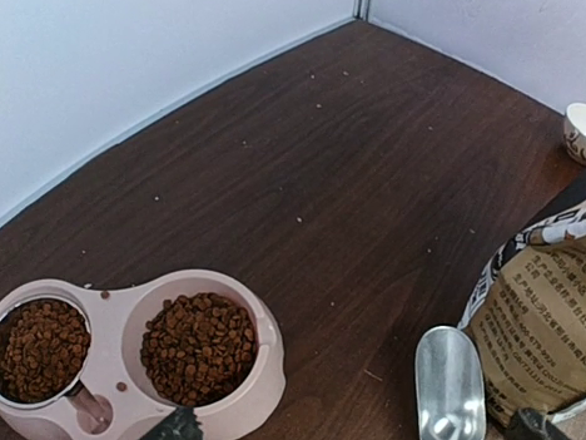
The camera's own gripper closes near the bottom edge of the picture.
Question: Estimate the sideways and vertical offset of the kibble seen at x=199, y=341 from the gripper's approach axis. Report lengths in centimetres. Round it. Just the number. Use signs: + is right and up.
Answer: (-13, -15)

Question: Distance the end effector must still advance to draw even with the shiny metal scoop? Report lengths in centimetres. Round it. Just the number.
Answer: 17

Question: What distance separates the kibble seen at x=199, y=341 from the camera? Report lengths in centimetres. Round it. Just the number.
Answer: 33

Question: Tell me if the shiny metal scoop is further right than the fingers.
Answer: yes

